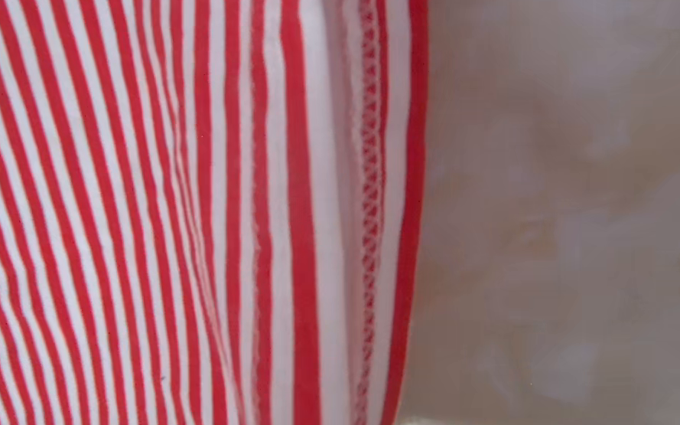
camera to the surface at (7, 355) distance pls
15.8 cm
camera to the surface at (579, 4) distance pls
10.4 cm
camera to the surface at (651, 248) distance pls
10.2 cm
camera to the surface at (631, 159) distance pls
10.2 cm
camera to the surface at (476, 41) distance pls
11.0 cm
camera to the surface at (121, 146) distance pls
13.6 cm
